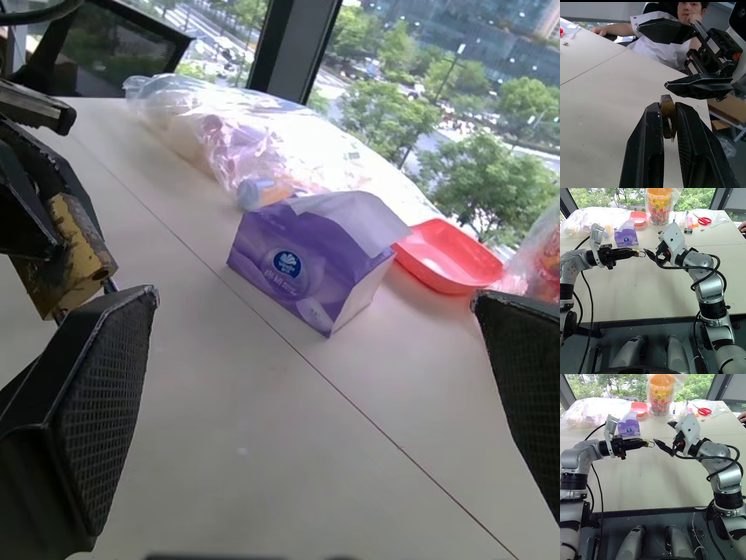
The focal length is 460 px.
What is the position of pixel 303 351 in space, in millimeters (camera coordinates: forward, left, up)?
(342, -16, -53)

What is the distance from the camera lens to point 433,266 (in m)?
0.506

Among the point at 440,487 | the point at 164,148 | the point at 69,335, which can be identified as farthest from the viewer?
the point at 164,148

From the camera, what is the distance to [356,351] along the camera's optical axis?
0.355m

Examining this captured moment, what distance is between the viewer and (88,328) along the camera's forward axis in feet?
0.235

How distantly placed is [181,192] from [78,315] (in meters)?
0.418

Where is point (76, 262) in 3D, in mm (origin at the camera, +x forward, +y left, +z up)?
(108, 49, 4)

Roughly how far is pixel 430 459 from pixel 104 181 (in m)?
0.388

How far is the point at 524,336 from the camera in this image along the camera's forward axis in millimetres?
85

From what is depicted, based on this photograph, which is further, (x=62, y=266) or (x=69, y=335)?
(x=62, y=266)

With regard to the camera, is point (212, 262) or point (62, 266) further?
point (212, 262)

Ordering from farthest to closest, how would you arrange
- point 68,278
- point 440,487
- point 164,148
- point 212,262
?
point 164,148
point 212,262
point 440,487
point 68,278

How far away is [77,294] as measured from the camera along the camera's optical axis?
0.108m

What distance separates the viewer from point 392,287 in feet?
1.440

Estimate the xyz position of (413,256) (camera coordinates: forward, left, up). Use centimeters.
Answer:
(49.1, -13.8, 2.4)

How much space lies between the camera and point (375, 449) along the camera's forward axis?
0.274 metres

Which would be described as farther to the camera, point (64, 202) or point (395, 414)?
point (395, 414)

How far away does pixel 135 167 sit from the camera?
49.8cm

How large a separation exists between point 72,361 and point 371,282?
322 mm

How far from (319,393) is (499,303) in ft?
0.711

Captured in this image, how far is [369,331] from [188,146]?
31.6cm

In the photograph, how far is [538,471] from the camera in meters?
0.078

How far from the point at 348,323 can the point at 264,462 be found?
16.5cm
